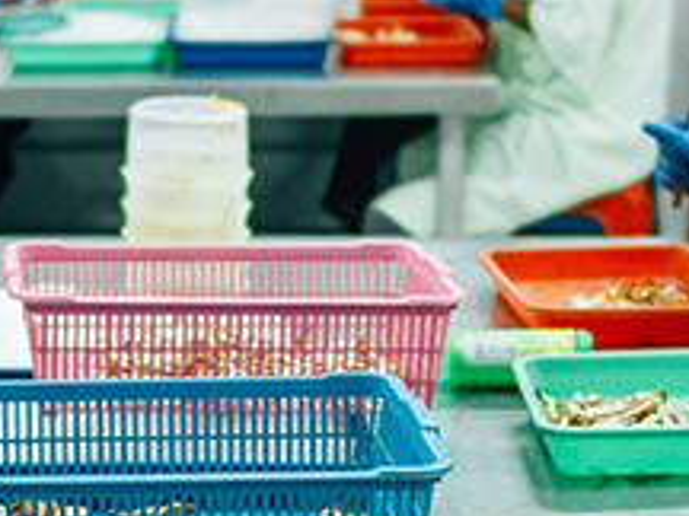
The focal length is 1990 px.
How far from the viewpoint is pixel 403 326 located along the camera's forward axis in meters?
2.67

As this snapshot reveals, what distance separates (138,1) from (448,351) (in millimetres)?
3302

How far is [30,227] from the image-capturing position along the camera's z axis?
6.78 metres

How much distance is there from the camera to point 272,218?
23.1 ft

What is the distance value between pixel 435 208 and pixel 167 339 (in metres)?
2.43

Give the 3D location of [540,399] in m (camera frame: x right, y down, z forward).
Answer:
(0.26, 0.19, 2.67)

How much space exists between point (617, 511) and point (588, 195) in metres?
2.51

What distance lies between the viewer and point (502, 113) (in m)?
5.12

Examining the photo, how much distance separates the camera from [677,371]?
2.82m

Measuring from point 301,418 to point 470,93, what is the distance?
8.87 ft

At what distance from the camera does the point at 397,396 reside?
217 centimetres

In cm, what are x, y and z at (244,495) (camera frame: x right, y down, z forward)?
(-10, 23, 189)

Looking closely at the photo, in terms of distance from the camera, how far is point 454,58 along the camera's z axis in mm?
5070

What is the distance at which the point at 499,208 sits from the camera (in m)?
4.96

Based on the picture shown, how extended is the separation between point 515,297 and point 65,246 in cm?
70

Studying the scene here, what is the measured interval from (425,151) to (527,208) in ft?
1.74

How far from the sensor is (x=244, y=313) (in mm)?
2659

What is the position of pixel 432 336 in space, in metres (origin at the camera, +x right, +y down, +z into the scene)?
(0.11, 0.10, 2.68)
